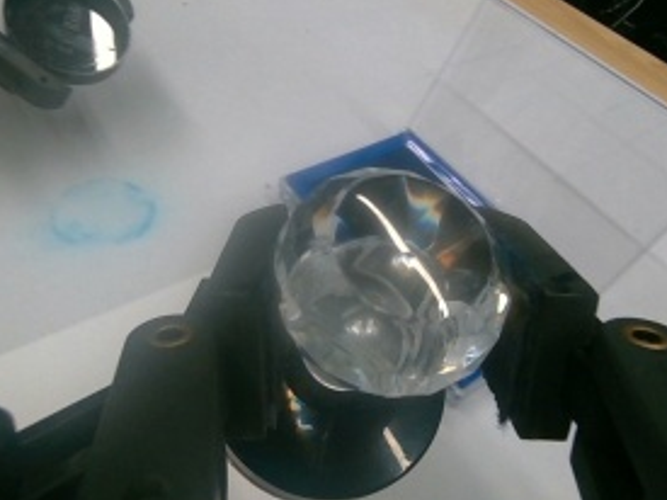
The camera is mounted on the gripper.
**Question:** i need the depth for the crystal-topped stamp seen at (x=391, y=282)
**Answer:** About 8.4 cm.

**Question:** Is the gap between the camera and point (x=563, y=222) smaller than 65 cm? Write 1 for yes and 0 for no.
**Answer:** 1

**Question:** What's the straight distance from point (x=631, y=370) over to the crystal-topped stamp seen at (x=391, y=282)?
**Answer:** About 3.5 cm.

